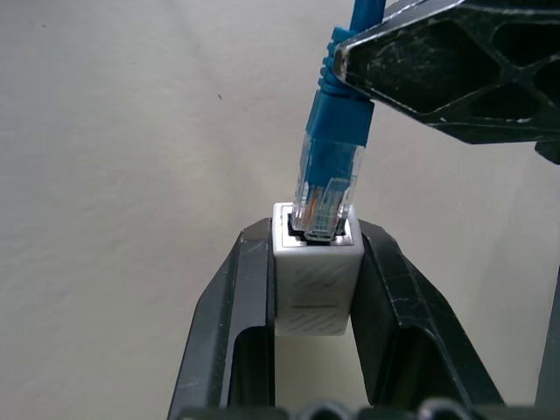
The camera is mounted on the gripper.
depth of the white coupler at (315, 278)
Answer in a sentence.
I'd estimate 7.7 cm.

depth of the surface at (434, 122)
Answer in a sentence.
I'd estimate 6.4 cm.

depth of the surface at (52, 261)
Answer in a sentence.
I'd estimate 8.5 cm.

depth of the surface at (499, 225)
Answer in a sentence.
I'd estimate 20.0 cm.

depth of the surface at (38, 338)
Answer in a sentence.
I'd estimate 7.7 cm.

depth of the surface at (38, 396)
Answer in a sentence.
I'd estimate 7.3 cm.

